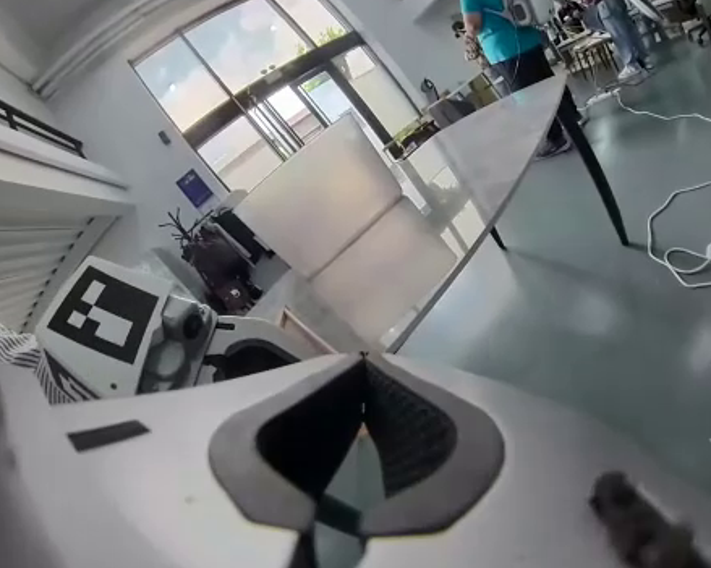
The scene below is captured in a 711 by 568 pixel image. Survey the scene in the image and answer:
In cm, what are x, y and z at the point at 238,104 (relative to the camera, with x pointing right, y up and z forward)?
(-170.5, 245.9, 270.1)

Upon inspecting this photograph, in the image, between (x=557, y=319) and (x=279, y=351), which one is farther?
(x=557, y=319)

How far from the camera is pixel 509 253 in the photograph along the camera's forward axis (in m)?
1.144

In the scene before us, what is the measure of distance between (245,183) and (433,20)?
4.878 m

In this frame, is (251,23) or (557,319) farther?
(251,23)

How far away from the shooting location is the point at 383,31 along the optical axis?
9.232ft

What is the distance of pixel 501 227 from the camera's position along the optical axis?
52.11 inches

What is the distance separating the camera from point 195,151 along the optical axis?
2.576 metres

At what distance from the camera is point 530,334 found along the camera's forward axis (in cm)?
80.5

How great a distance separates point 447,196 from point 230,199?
2975mm

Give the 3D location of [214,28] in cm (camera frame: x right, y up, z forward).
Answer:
(-232.4, 384.1, 225.4)

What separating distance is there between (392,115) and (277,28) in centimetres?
249.4

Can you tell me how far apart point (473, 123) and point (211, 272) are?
2.508m

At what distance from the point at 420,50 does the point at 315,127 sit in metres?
2.515

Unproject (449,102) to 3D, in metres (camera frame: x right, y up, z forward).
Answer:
(0.693, 1.308, 1.410)

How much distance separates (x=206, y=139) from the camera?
269.2 cm

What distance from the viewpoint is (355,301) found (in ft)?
1.161

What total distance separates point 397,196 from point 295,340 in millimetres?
458

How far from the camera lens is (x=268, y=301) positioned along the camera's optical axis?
2.347 feet

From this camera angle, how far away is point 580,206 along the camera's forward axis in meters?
0.946

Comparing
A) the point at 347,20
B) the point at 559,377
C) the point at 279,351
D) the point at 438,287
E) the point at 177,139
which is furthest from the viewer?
the point at 347,20

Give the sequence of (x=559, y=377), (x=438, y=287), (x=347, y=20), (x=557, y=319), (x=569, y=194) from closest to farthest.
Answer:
1. (x=438, y=287)
2. (x=559, y=377)
3. (x=557, y=319)
4. (x=569, y=194)
5. (x=347, y=20)

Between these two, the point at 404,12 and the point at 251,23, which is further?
the point at 404,12
